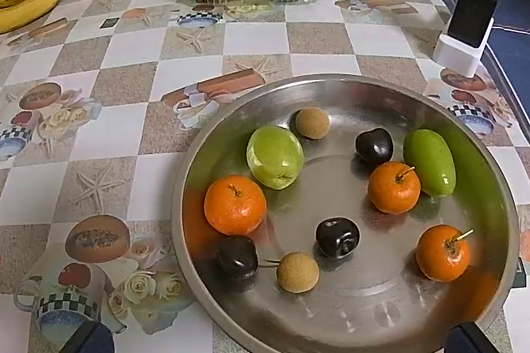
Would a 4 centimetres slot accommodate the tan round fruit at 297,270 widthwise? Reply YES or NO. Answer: YES
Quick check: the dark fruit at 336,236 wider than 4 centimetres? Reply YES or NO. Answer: NO
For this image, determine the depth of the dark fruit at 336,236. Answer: 24.6 centimetres
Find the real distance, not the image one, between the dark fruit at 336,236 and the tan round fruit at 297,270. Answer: 3.4 centimetres
